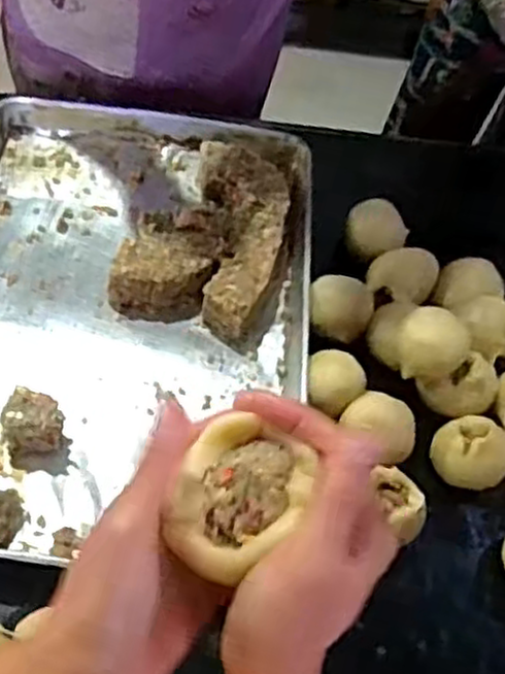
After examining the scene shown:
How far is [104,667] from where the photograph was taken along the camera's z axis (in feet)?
0.989

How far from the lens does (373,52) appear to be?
2.382 metres

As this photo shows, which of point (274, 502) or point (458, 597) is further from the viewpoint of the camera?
point (458, 597)

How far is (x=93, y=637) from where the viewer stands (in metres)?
0.300

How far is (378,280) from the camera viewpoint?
937 millimetres

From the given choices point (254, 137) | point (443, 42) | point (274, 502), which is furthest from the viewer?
point (443, 42)

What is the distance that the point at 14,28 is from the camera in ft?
3.750

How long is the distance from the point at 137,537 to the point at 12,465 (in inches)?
18.62

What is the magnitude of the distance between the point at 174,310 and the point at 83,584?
2.032 feet

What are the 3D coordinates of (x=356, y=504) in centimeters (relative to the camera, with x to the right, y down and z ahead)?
(4.2, 6.9, 31.8)

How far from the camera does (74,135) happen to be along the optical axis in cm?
103.0

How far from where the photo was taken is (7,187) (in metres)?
0.963

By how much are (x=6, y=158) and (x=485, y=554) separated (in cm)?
73.3

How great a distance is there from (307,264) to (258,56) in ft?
1.430

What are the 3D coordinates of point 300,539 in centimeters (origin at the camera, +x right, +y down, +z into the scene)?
(2.0, 8.4, 31.6)

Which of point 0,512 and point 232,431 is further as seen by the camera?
point 0,512

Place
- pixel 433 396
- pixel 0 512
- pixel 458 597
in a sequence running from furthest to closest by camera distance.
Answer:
pixel 433 396 → pixel 458 597 → pixel 0 512

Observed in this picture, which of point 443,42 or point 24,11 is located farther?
point 443,42

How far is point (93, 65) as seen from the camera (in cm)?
109.2

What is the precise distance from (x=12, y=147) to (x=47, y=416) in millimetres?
431

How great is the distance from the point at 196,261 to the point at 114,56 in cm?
36.3

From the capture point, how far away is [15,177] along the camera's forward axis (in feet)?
3.208

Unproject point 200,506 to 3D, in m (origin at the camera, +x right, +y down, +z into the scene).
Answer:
(-0.023, 0.077, 0.340)
